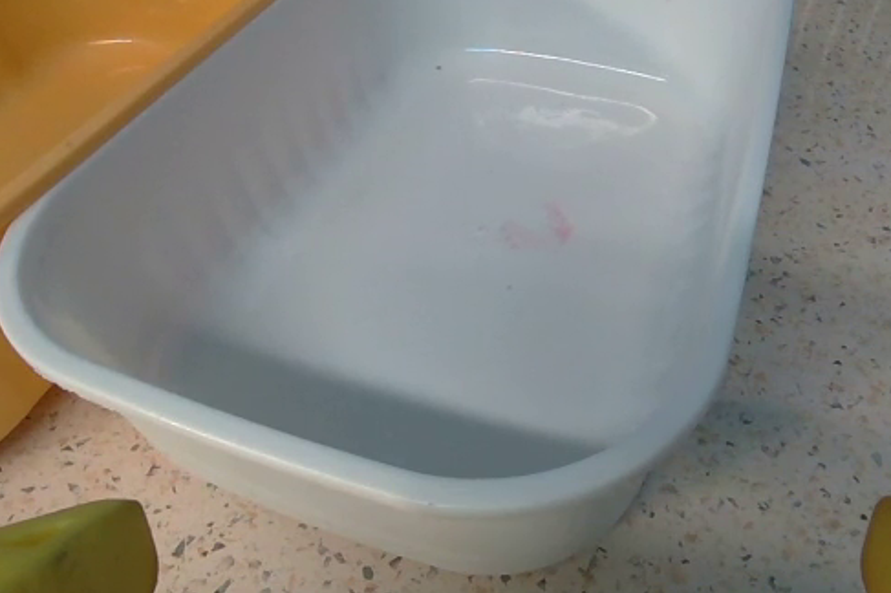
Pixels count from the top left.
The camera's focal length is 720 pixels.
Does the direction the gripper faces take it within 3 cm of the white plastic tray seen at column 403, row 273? no
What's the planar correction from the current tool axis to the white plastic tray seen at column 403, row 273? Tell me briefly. Go 3.2 cm left and 3.2 cm down.
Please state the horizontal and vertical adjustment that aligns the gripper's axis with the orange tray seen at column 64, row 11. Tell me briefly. The gripper should go 19.7 cm left and 3.6 cm up.
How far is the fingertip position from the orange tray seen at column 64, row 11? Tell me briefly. I'd put it at 33.5 cm.
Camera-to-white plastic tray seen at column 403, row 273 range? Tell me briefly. Its depth is about 23.3 cm.
